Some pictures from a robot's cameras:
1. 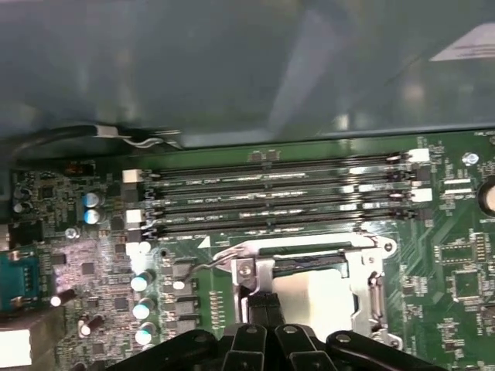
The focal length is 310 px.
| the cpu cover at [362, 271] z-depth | 16.7 cm |
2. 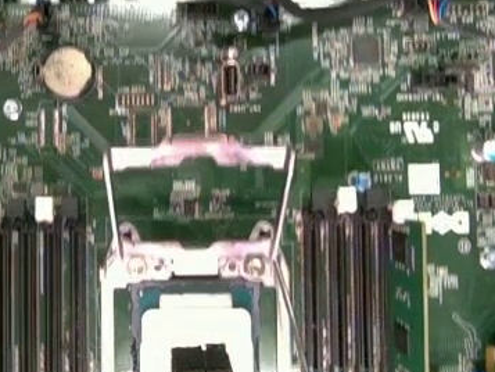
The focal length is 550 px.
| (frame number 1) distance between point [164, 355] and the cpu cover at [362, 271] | 11.7 cm |
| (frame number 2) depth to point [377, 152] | 23.4 cm |
